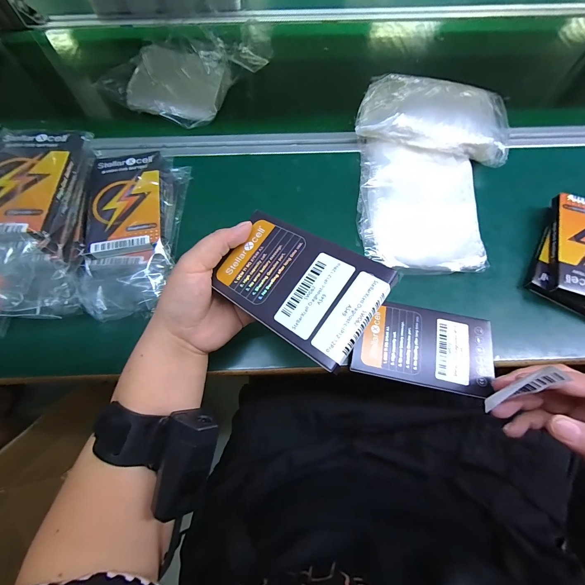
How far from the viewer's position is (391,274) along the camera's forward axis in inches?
7.21

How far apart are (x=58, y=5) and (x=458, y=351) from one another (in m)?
1.131

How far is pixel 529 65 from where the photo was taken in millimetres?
617

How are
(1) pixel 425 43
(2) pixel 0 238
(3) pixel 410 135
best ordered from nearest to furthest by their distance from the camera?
1. (2) pixel 0 238
2. (3) pixel 410 135
3. (1) pixel 425 43

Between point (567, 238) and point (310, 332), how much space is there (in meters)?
0.331

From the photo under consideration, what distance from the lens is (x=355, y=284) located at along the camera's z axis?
18.7cm

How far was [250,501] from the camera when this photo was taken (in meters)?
0.300

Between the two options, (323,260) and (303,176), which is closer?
(323,260)

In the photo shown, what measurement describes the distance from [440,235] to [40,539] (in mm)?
433

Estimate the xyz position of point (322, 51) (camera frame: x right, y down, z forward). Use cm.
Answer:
(5.5, -43.7, 51.0)

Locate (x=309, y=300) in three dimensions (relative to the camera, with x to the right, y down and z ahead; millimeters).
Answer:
(12, 6, 194)

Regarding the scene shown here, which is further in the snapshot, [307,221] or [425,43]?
[425,43]

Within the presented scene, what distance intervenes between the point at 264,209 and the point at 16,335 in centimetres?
31.0

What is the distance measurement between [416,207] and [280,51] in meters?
0.394

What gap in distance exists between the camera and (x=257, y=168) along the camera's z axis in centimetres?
39.1

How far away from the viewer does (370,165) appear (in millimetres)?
372

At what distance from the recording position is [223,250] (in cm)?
22.2

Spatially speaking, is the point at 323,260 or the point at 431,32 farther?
the point at 431,32

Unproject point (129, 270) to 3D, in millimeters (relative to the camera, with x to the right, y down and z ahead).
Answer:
(-173, -23, 298)

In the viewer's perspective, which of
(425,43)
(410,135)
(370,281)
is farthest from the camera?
(425,43)

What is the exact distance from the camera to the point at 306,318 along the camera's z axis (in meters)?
0.189

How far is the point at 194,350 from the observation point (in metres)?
0.228

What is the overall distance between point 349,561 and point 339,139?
0.463 metres
